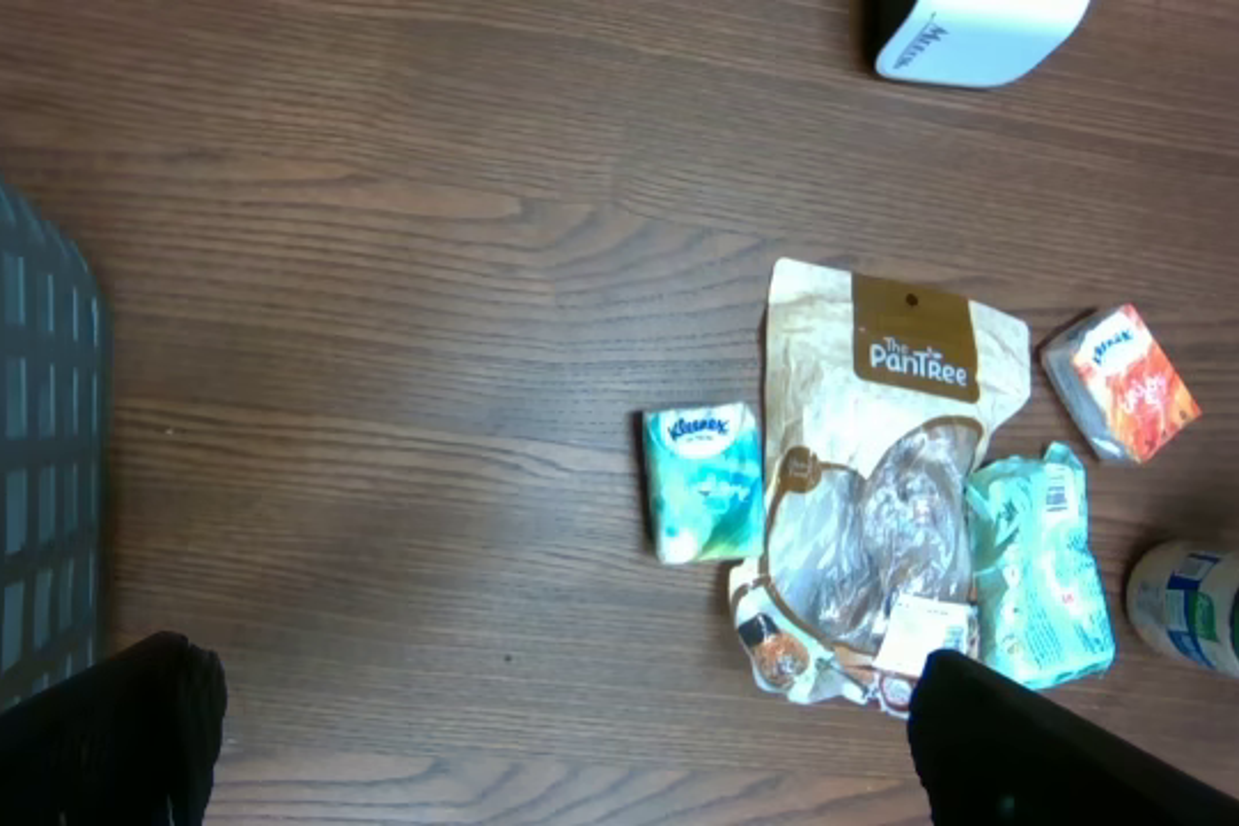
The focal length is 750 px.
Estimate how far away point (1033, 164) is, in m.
0.426
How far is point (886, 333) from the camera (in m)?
0.387
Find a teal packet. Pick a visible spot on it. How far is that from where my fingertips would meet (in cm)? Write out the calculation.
Where the fingertips would meet: pixel (552, 679), depth ≈ 9.5 cm
Teal packet: pixel (1047, 643), depth ≈ 38.6 cm
Forward = object depth - fingertip depth = 38.6 - 9.5 = 29.1 cm
Right of the fingertips ≈ 25.6 cm
Down from the fingertips ≈ 8.6 cm
Distance = sqrt(forward^2 + right^2 + down^2) = sqrt(29.1^2 + 25.6^2 + 8.6^2) = 39.7 cm
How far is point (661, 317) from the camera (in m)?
0.391
